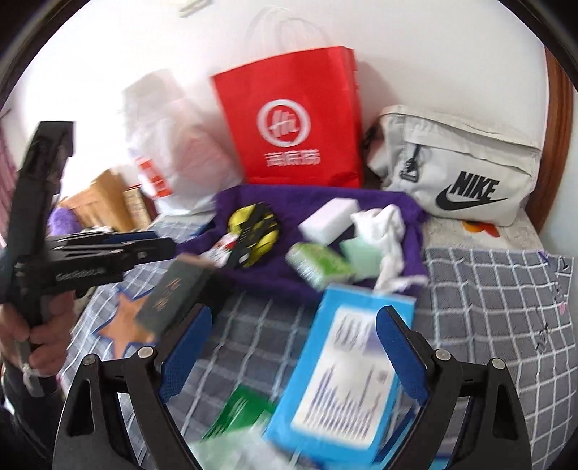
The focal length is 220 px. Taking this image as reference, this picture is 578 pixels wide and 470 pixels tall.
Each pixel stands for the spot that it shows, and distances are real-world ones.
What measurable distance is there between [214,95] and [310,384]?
22.45 inches

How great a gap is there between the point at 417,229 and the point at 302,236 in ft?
0.57

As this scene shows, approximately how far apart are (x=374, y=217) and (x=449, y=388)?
0.815 feet

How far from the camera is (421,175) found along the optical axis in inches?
11.73

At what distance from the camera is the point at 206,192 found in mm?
420

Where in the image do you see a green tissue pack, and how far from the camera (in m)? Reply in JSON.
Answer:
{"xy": [317, 266], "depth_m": 0.244}

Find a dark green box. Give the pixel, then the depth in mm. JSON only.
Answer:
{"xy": [173, 296], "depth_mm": 236}

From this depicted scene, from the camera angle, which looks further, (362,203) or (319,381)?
(362,203)

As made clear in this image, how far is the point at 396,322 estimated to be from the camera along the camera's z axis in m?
0.09

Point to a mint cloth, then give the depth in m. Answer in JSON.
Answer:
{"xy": [361, 253], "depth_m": 0.284}

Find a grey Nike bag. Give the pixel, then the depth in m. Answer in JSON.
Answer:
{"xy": [458, 162], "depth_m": 0.254}

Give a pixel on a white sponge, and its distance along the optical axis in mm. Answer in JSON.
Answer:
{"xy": [328, 219], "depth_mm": 307}

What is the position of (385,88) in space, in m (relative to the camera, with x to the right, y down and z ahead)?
(0.175, -0.302, 0.321)

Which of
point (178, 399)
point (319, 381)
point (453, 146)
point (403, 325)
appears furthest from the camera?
point (453, 146)

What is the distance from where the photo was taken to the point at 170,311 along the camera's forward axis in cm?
22.0

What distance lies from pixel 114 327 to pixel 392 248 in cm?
47.0

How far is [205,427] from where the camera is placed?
6.75 inches

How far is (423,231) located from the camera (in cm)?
31.4

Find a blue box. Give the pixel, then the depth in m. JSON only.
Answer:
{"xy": [346, 379], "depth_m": 0.148}

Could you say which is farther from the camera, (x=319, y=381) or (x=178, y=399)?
(x=178, y=399)

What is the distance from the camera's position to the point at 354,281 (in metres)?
0.27

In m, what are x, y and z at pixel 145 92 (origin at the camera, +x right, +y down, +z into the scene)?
(-0.256, -0.265, 0.248)

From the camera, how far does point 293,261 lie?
10.79 inches
